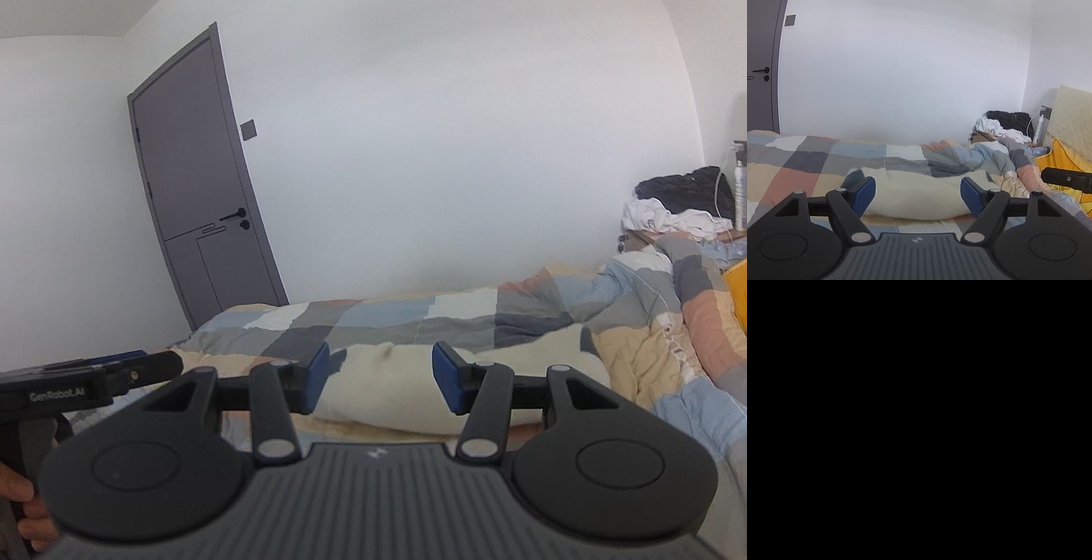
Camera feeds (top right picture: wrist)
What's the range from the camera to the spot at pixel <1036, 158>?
0.910 metres
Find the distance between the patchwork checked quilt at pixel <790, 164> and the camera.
0.662 metres
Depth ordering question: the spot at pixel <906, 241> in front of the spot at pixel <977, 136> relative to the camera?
yes
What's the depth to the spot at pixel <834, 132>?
1.351 metres
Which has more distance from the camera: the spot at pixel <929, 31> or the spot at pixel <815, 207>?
the spot at pixel <929, 31>
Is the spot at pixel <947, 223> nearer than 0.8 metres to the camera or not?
yes
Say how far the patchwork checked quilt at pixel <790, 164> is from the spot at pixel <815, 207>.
0.750 metres
